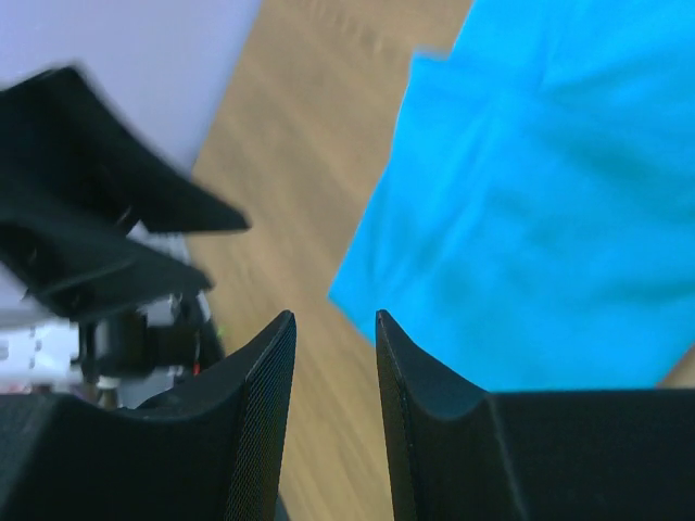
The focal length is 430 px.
Input: Depth to the spot at pixel 653,48, please. (in centimetres) Use a full sentence.
Output: The scene depth at the spot at pixel 653,48 is 21.8 cm.
Input: When you look at this picture and think about how far things are from the camera, which would you say is nearer, the spot at pixel 477,372 or the spot at pixel 61,183? Use a full sentence.
Output: Measured from the camera, the closer of the spot at pixel 477,372 and the spot at pixel 61,183 is the spot at pixel 61,183.
Input: Which one is closer up, the spot at pixel 426,488 or the spot at pixel 199,187? Use a full sentence.
Output: The spot at pixel 426,488 and the spot at pixel 199,187 differ in depth, and the closer of them is the spot at pixel 426,488.
Input: Find the depth of the spot at pixel 203,85. (in centimetres) Use a full sentence.
Output: The distance from the camera to the spot at pixel 203,85 is 62.3 cm.
Input: Estimate the camera's range to the spot at pixel 363,223. (in centimetres) Use a full sentence.
Output: From the viewpoint of this photo, the spot at pixel 363,223 is 36.6 cm away.
Input: From the spot at pixel 426,488, how far is the spot at pixel 203,85 in centimetres? Use a full sentence.
Output: The real-world distance between the spot at pixel 426,488 and the spot at pixel 203,85 is approximately 67.4 cm.
